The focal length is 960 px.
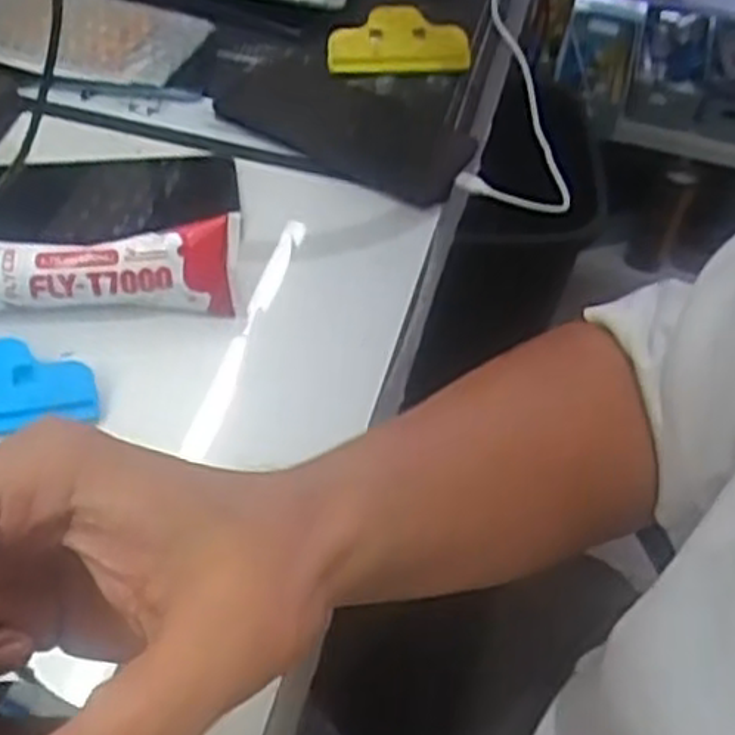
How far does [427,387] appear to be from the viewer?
43.56 inches

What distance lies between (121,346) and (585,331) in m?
0.259

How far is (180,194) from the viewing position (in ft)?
2.080

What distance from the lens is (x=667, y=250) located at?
1543 millimetres

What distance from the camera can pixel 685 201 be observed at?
1.472m

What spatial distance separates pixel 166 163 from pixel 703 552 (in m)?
0.429

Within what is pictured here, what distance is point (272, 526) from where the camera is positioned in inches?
9.86

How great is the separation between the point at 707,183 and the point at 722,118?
0.096 m

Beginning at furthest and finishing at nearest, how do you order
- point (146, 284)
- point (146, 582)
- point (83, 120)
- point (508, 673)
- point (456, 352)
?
point (456, 352) > point (83, 120) > point (508, 673) > point (146, 284) > point (146, 582)

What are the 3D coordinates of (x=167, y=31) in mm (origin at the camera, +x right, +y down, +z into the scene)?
(-144, -241, 681)

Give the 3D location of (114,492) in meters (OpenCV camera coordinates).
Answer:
(-0.063, 0.031, 0.235)

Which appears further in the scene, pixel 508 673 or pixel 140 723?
pixel 508 673

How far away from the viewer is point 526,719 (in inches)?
21.51

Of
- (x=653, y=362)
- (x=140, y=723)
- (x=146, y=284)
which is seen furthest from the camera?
(x=146, y=284)

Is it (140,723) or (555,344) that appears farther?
(555,344)

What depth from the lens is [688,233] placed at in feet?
5.002

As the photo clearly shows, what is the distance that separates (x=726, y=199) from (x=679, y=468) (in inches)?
47.28

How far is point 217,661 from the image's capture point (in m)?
0.203

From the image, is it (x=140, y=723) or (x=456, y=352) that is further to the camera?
(x=456, y=352)

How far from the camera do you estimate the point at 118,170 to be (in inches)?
24.29

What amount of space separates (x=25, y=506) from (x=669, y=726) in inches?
8.81

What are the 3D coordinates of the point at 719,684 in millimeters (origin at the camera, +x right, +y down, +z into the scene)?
(109, 98, 299)

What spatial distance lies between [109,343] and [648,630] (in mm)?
328
